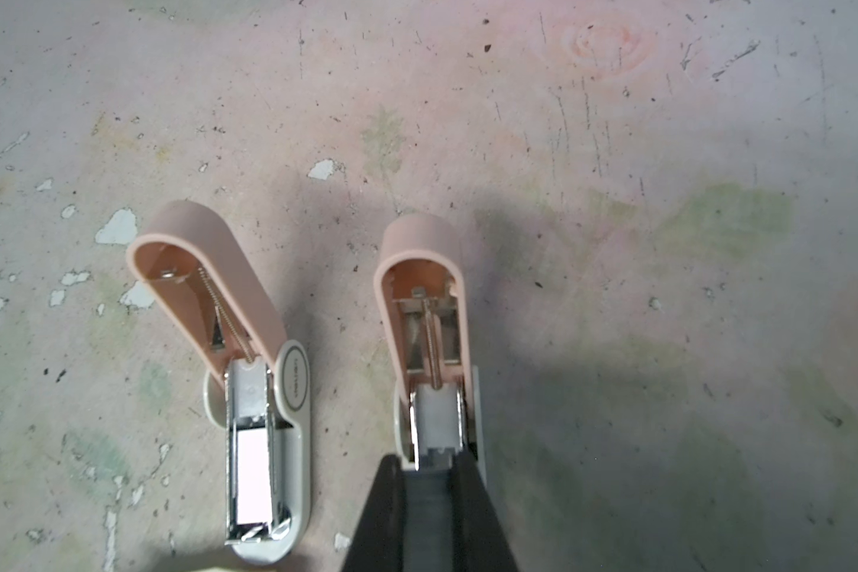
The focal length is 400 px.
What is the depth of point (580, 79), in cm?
18.2
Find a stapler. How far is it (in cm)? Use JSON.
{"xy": [185, 255], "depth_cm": 10.8}
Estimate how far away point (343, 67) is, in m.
0.201
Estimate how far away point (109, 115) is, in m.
0.212
